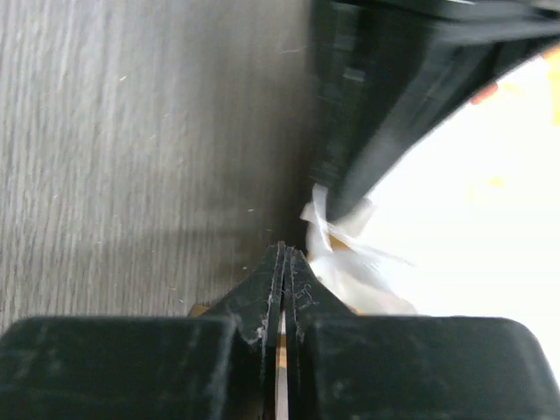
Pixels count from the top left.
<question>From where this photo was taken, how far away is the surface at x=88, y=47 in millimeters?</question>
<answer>146 mm</answer>
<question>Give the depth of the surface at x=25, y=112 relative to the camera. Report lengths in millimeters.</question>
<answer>128 mm</answer>
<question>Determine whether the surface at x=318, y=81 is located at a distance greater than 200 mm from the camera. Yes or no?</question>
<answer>no</answer>
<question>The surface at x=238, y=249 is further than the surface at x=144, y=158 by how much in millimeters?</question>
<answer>54 mm</answer>
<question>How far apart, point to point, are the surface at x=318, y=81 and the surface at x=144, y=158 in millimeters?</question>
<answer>84 mm</answer>
